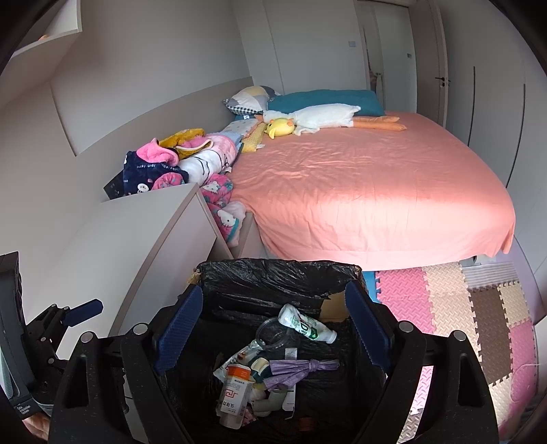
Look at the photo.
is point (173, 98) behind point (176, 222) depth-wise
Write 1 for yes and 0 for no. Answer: 1
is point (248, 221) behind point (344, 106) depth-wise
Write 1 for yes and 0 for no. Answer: 0
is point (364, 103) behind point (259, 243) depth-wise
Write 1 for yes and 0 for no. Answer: 1
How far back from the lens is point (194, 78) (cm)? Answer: 114.5
